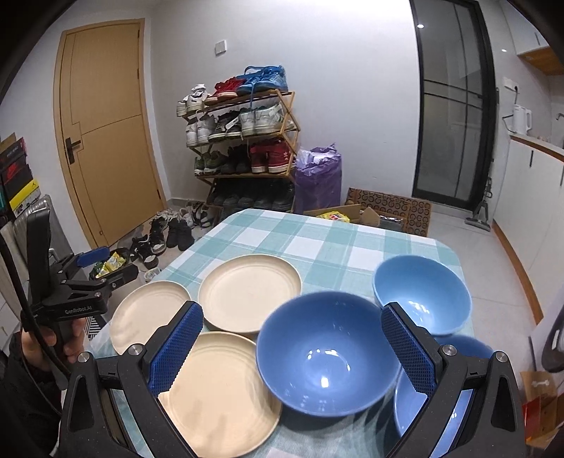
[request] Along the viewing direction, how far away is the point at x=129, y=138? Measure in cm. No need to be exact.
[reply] roughly 134 cm
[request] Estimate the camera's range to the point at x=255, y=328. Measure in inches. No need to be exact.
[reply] roughly 13 in
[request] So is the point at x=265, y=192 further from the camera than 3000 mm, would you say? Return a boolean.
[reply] false
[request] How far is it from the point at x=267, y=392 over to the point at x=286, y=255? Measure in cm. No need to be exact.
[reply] roughly 31 cm
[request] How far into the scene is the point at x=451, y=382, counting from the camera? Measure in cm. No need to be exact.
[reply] roughly 5 cm
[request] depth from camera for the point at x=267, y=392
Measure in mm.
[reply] roughly 237 mm
